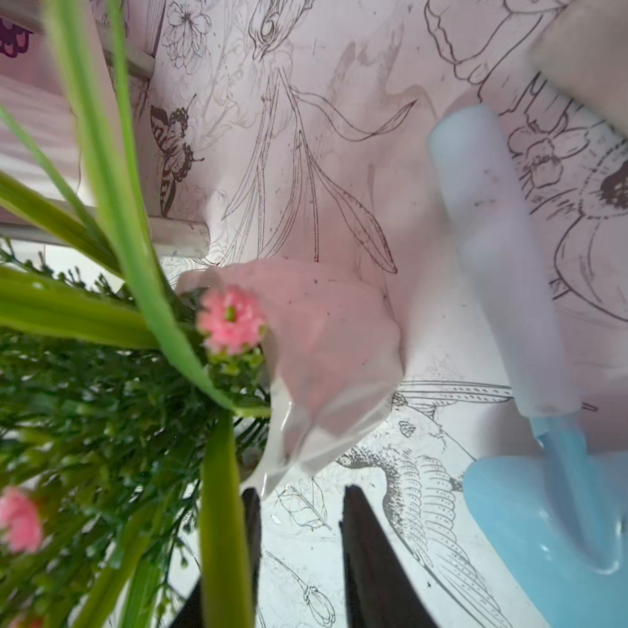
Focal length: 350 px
the blue scoop lateral displacement: Right by 9.3 centimeters.
the blue scoop depth estimate: 10.0 centimeters.
